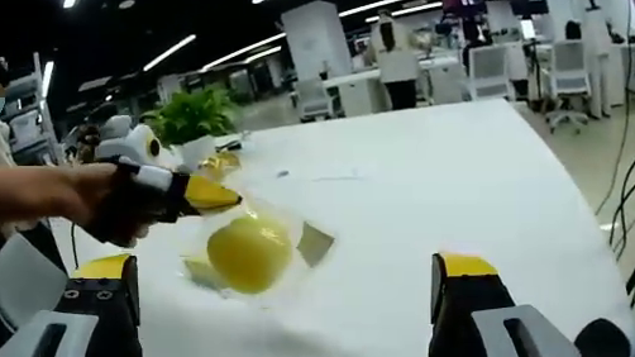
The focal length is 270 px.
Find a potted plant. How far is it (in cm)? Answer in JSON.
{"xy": [192, 119], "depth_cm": 98.6}
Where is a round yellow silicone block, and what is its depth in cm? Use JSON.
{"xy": [251, 250], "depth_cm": 21.0}
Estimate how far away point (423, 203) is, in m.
0.414
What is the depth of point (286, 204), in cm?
58.1
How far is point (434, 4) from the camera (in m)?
4.835
